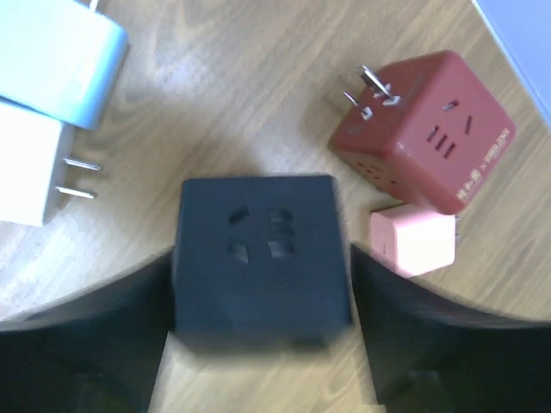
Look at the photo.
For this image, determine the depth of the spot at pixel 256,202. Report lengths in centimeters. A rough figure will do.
12 centimeters.
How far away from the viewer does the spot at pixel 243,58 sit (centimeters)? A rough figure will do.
18 centimeters.
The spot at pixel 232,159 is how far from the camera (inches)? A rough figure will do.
7 inches.
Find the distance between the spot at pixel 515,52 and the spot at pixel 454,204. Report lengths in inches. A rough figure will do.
6 inches.
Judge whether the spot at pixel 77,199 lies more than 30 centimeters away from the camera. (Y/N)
N.
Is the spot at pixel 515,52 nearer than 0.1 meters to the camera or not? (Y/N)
N.
